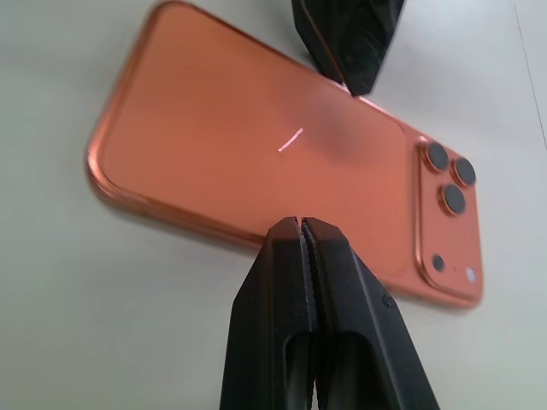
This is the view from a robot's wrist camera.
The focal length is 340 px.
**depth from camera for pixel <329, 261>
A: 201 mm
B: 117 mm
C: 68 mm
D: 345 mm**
C

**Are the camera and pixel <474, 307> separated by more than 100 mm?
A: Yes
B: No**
A

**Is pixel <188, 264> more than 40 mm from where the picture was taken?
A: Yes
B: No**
A

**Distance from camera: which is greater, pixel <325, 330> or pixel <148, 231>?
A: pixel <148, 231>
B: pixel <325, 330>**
A

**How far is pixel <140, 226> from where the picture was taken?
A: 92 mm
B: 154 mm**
A

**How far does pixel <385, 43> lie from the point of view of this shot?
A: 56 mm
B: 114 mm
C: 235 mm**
B

